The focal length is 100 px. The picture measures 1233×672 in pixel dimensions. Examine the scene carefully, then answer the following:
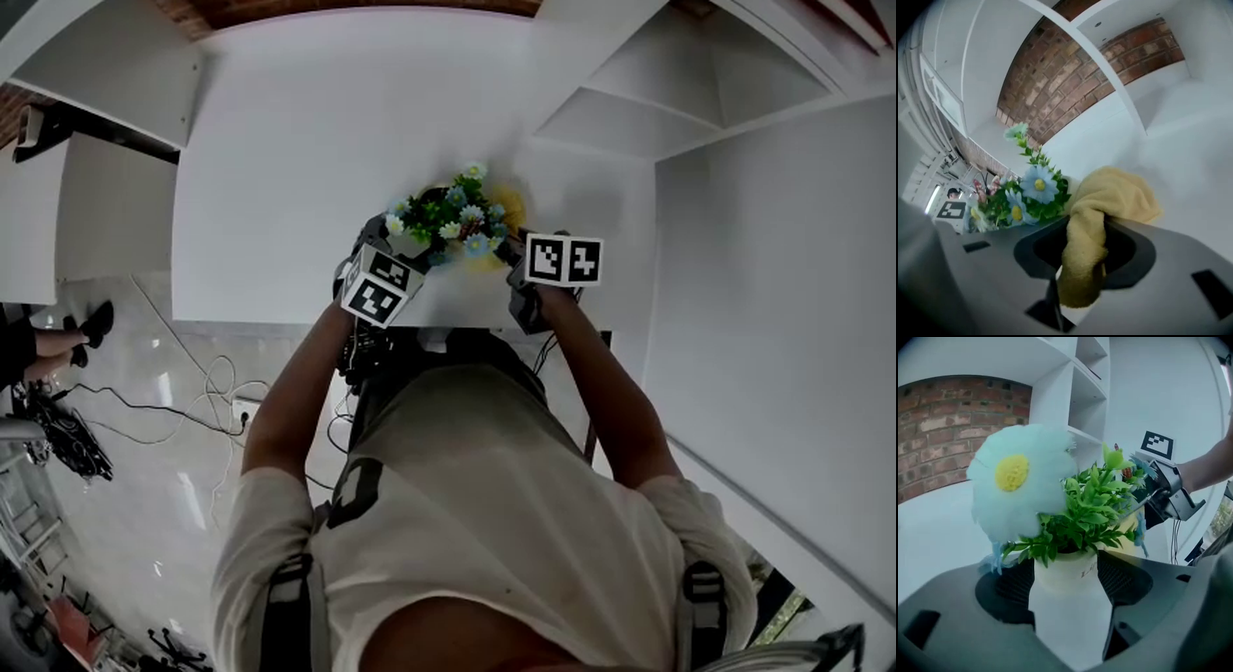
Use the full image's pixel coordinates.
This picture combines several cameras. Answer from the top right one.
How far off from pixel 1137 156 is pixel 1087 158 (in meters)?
0.160

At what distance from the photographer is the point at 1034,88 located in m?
0.460

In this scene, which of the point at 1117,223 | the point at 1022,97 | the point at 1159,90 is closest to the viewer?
the point at 1117,223

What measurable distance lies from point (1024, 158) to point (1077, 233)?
709 millimetres

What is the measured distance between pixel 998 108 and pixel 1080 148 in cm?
74.1

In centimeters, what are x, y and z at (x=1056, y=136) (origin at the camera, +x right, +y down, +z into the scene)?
(-6.0, -18.7, 58.9)

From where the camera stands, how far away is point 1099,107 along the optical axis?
1.179 ft

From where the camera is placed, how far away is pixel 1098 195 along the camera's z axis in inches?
3.77

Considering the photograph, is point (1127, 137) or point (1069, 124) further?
point (1069, 124)

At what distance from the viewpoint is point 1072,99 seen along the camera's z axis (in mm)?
445

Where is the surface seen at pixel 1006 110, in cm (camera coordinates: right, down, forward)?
(-45.7, -41.4, 64.9)

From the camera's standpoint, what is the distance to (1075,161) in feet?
1.153

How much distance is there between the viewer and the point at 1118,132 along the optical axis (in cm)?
25.7

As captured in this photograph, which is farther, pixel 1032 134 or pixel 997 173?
pixel 997 173

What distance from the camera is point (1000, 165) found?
64.32 inches

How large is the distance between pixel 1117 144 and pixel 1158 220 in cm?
20.0

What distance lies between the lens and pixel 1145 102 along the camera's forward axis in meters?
0.212
